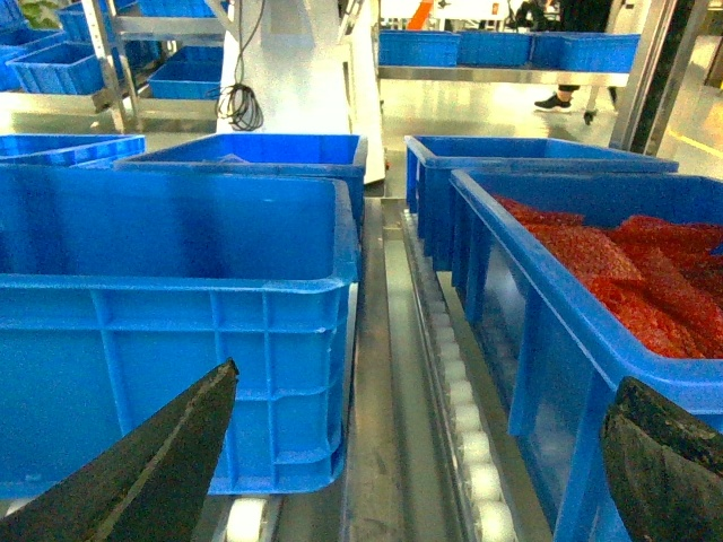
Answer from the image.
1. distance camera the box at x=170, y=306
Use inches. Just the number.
9.9
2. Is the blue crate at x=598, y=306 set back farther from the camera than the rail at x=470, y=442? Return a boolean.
false
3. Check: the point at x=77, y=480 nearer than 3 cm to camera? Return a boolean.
false
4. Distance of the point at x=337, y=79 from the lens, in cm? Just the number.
129.7
